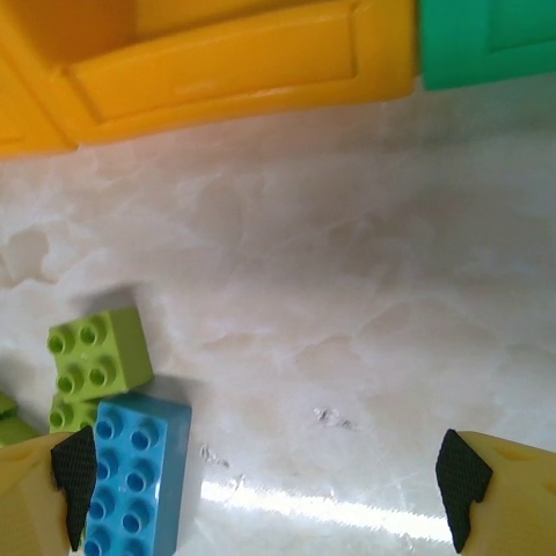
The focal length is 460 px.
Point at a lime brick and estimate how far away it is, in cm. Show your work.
Location: (100, 365)
Endpoints: (57, 365), (144, 344)
Span in the image = sqrt((144 - 57)^2 + (365 - 344)^2) = 89 px
Physical span: about 3.6 cm
Distance = focal length * physical span / span in the image = 460 * 3.6 / 89 = 18.6 cm
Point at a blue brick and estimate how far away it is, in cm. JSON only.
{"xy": [134, 475], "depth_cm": 17.1}
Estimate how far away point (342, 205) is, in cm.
16.4
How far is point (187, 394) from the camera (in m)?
0.186
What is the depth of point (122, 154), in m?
0.195
